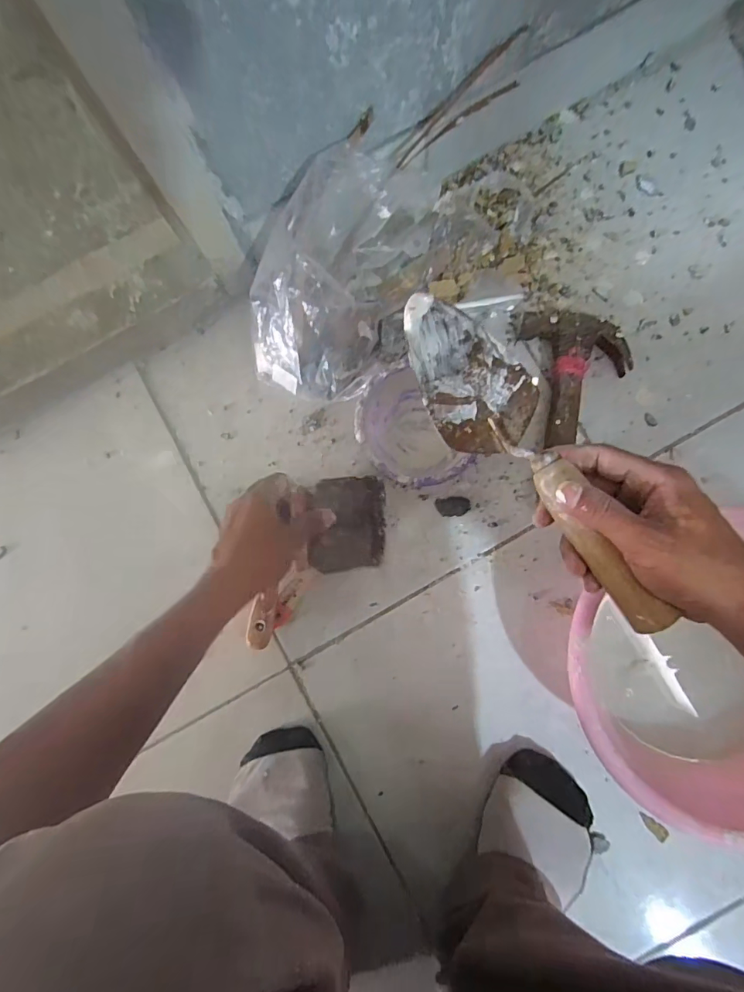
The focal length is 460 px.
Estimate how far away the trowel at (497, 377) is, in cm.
33.1
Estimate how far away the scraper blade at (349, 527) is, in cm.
48.0
